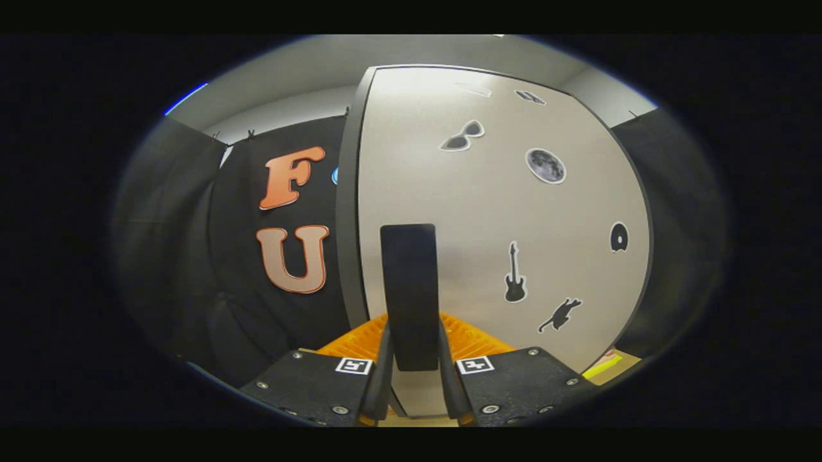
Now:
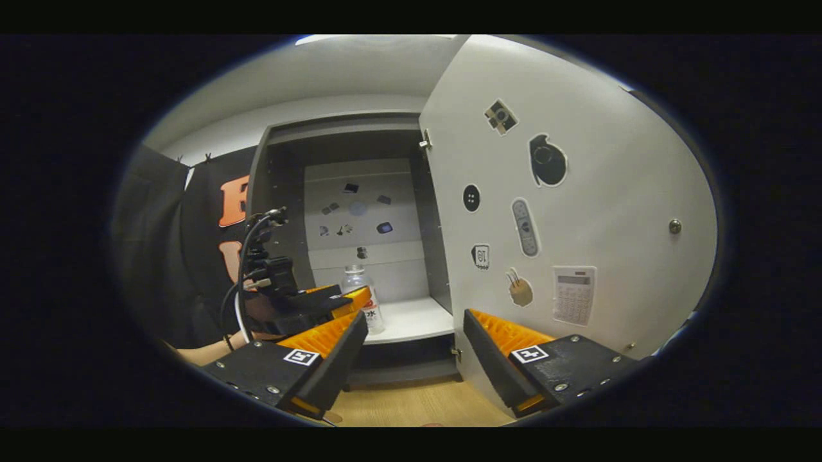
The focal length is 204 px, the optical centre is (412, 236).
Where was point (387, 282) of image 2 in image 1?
hidden
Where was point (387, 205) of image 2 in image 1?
hidden
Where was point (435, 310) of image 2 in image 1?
hidden
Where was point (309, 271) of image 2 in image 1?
hidden
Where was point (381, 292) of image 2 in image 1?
hidden
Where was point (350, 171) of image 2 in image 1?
hidden
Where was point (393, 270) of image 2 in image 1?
hidden
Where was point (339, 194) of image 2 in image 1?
hidden
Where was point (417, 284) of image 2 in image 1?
hidden
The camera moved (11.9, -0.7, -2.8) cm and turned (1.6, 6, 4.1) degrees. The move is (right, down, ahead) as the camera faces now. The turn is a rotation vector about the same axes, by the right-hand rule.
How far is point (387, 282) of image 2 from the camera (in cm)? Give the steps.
Match in image 1: hidden, so can't triangulate
Depth by eye ≈ 27.2 cm
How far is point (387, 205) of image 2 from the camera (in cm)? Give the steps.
Match in image 1: hidden, so can't triangulate
Depth by eye ≈ 28.0 cm
